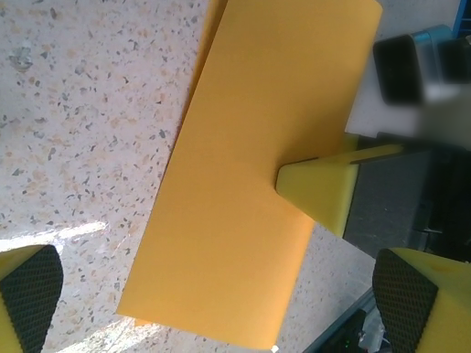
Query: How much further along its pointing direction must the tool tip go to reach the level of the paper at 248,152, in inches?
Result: 3.7 inches
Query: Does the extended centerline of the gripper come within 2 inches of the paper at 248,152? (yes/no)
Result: yes
